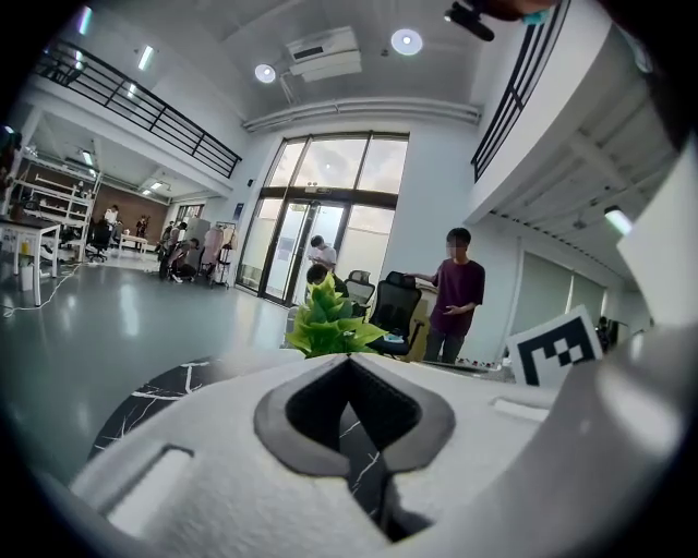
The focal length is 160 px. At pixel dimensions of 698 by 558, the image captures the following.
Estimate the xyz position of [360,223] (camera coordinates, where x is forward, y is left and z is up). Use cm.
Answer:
(318.7, -21.9, 105.9)

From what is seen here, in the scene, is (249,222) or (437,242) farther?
(249,222)

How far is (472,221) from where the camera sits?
2.304 m

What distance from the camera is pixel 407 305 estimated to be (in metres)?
1.835

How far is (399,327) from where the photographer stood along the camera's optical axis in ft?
5.858

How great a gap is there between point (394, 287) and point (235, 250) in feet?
11.756

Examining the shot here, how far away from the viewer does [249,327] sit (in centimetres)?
215.6

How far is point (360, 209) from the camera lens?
3.210 metres

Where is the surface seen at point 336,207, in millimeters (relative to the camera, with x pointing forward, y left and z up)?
(3337, 276, 1476)

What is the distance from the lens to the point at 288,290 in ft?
11.285

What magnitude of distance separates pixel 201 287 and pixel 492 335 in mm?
5713

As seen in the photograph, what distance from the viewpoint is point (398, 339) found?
1536 millimetres

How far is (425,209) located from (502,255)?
1555 mm

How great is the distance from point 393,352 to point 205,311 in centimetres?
273.4

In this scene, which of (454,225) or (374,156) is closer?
(454,225)

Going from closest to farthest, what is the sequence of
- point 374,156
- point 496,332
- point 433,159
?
point 496,332
point 433,159
point 374,156

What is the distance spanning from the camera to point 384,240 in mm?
3031

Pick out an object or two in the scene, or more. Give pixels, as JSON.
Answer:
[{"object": "plant", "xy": [326, 319]}]
